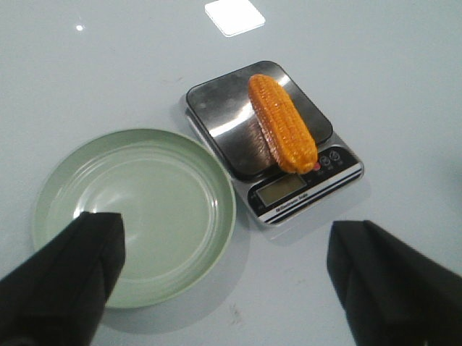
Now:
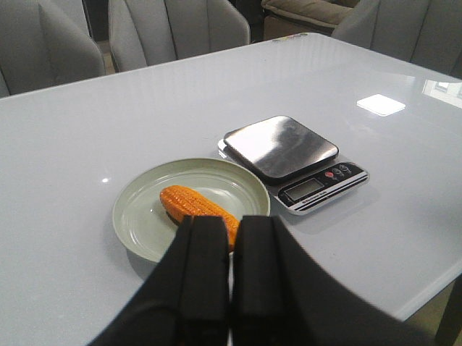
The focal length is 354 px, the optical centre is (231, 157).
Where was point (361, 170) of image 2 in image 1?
[356, 161]
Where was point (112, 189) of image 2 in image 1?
[37, 162]
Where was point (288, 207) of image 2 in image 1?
[258, 217]
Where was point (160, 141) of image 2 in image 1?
[105, 81]
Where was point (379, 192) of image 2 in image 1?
[371, 187]
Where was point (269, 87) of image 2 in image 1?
out of view
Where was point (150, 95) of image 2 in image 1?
out of view
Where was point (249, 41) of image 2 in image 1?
out of view
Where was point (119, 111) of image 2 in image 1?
[51, 20]
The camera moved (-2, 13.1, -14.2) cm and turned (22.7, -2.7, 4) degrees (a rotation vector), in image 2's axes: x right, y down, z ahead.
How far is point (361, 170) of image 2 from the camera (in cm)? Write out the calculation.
Same point in image 1: (356, 161)
Lens distortion: small
With the camera's turn undone = (356, 161) rotated by (-22.7, 2.7, -4) degrees = (392, 300)
Parallax in y = 300 - 170 = 130 px
Pixels from centre = 300 - 157 = 143 px
Depth = (focal length * move down - pixels from centre * move ahead) / parallax = (354 * 13.1 - 143 * (-14.2)) / 130 = (4637.4 - (-2030.6)) / 130 = 6668 / 130 = 51.3 cm
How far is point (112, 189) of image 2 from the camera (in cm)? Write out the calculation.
Same point in image 1: (37, 162)
Lens distortion: small
With the camera's turn undone = (37, 162) rotated by (-22.7, 2.7, -4) degrees = (47, 323)
Parallax in y = 323 - 189 = 134 px
Pixels from centre = 323 - 157 = 166 px
Depth = (focal length * move down - pixels from centre * move ahead) / parallax = (354 * 13.1 - 166 * (-14.2)) / 134 = (4637.4 - (-2357.2)) / 134 = 6994.6 / 134 = 52.2 cm
